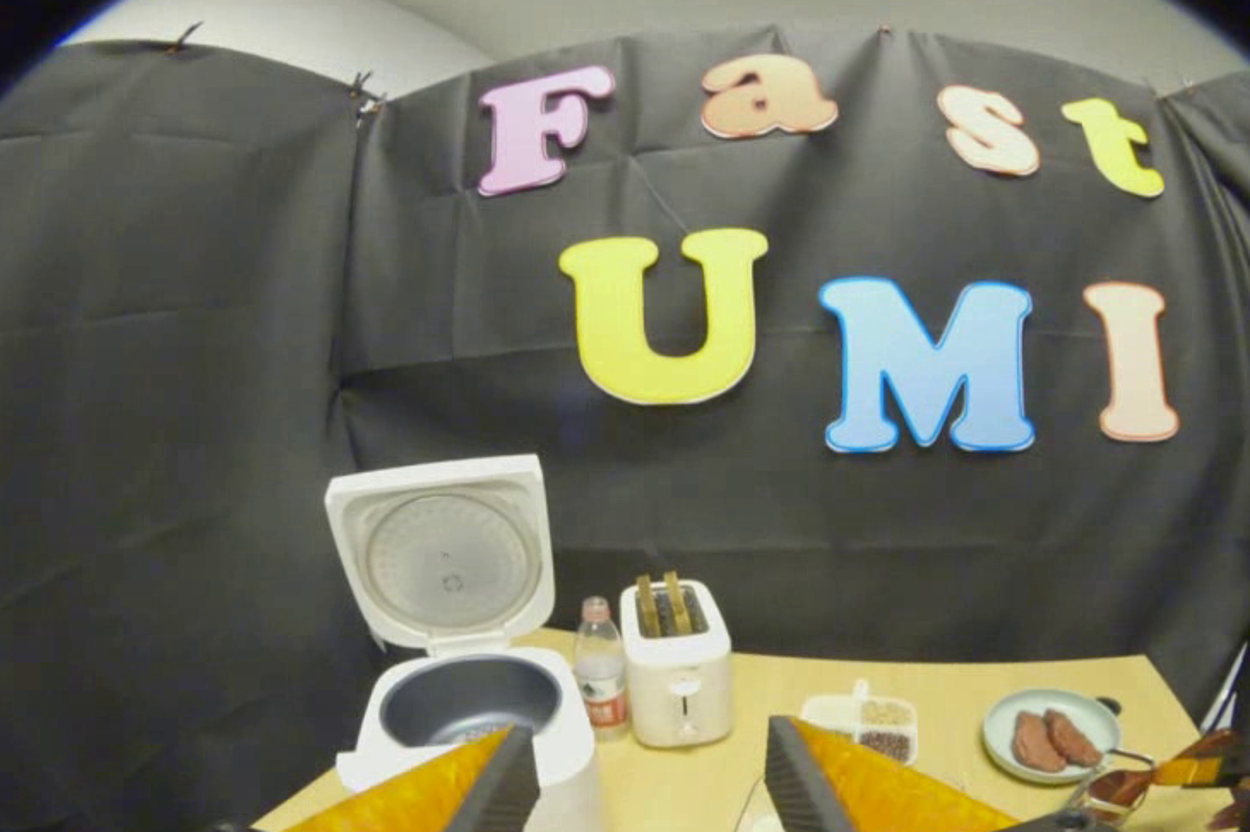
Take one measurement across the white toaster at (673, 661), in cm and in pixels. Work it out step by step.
Physical span ≈ 12.7 cm
Edges: (628, 666), (731, 655)
Span in pixels = sqrt((731 - 628)^2 + (666 - 655)^2) = 104 px
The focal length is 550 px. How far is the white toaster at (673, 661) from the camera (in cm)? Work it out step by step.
Depth = focal length * physical span / span in pixels = 550 * 12.7 / 104 = 67.2 cm
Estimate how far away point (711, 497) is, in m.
0.939
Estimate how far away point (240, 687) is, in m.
0.742
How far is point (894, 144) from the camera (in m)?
0.686
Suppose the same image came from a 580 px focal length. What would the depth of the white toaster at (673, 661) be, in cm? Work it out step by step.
Depth = focal length * physical span / span in pixels = 580 * 12.7 / 104 = 70.8 cm
